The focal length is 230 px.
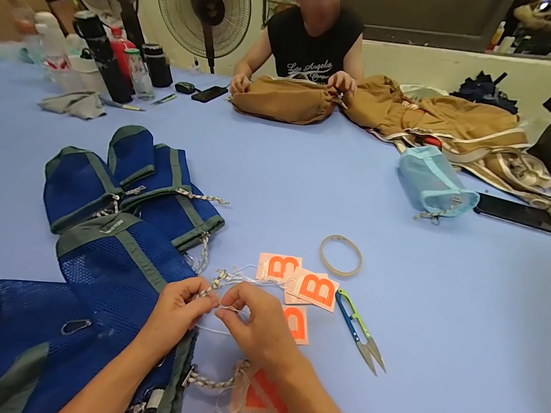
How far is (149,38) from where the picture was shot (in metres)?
1.660

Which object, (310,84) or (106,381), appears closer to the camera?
(106,381)

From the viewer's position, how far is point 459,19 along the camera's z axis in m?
1.615

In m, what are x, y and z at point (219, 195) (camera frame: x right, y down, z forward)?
(-0.125, -0.024, 0.520)

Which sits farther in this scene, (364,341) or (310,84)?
(310,84)

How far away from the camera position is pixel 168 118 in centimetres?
82.2

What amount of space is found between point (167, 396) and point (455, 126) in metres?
1.131

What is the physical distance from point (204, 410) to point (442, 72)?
2.313 metres

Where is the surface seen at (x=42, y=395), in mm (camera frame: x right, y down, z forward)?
(-269, 219, 271)

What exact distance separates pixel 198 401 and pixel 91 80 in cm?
106.4

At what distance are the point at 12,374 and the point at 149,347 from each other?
0.142m

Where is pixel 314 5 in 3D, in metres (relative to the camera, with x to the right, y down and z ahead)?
(0.148, -0.768, 0.895)

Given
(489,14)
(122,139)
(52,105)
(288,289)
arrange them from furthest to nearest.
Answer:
(489,14)
(52,105)
(122,139)
(288,289)

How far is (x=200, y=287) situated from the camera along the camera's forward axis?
12.51 inches

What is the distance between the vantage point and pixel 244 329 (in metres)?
0.286

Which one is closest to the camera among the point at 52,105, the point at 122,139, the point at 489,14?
the point at 122,139

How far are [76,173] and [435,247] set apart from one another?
0.807m

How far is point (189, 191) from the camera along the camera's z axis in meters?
0.482

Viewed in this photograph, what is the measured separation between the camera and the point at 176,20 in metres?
1.110

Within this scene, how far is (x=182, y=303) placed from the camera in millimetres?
301

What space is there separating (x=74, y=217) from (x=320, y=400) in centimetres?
49.6

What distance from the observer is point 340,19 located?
1009mm

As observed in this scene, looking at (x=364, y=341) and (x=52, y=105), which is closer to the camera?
(x=364, y=341)
